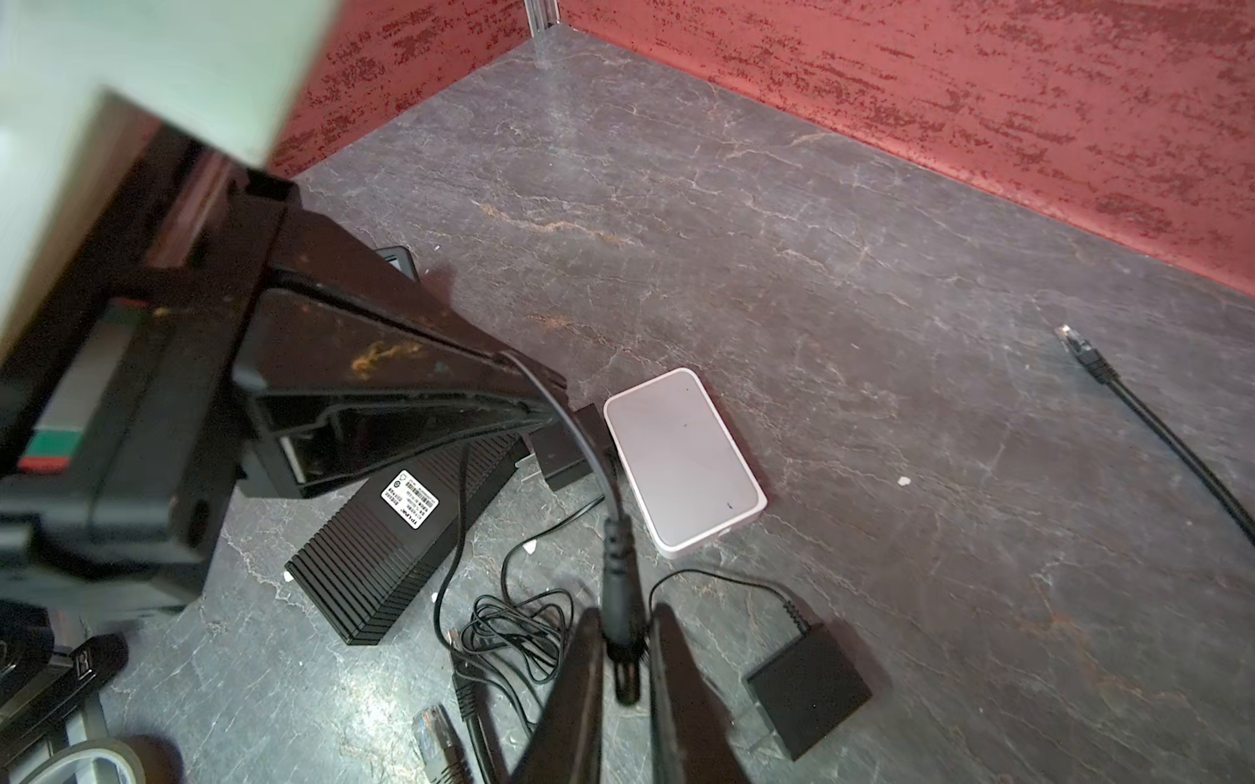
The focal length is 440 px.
Which of the black adapter or the black barrel plug could the wrist camera touch with a longer straight move?
the black adapter

If this camera image were flipped horizontally once, which side of the black barrel plug would the black adapter be on: left or right?
left

If the camera were pointing due north, would the black barrel plug be east or west of the black adapter?
west

